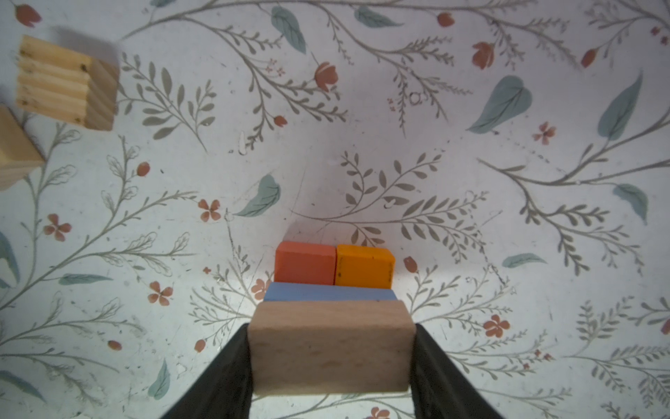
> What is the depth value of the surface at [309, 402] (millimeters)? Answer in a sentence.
I'd estimate 142 millimeters.
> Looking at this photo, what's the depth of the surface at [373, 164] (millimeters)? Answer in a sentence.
The depth is 122 millimeters.
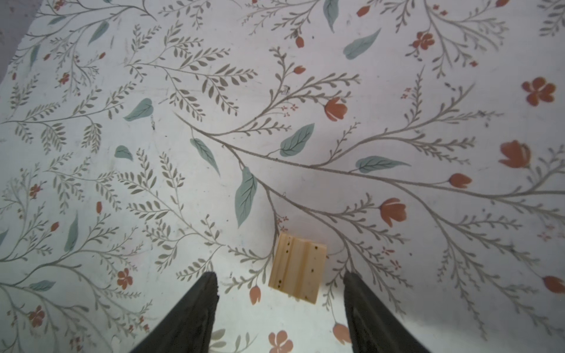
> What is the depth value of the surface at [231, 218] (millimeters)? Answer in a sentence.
I'd estimate 145 millimeters.
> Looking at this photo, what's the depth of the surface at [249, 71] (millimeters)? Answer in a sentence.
The depth is 165 millimeters.
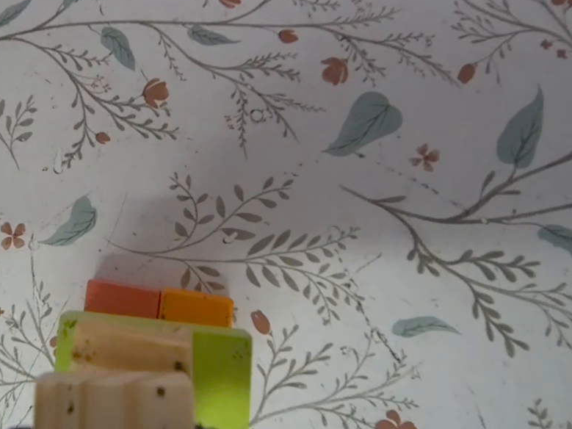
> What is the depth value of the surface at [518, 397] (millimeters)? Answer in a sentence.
I'd estimate 236 millimeters.
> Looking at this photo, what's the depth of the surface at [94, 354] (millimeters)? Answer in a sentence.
The depth is 136 millimeters.
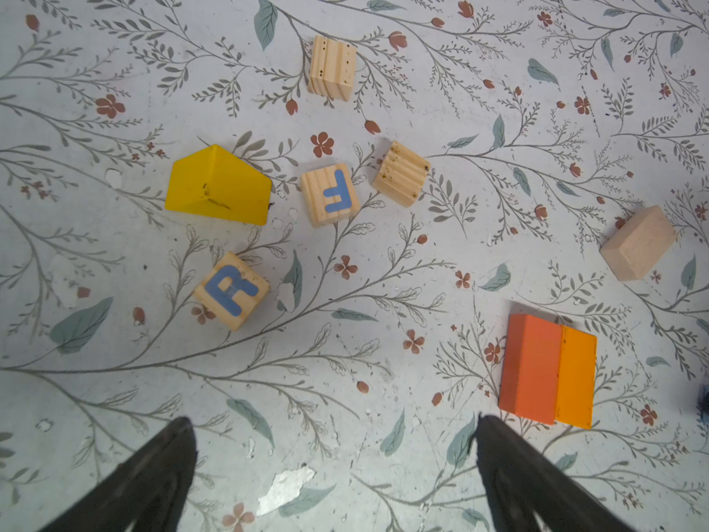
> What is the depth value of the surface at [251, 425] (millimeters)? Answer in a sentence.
I'd estimate 164 millimeters.
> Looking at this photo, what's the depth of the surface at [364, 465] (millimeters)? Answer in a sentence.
The depth is 176 millimeters.
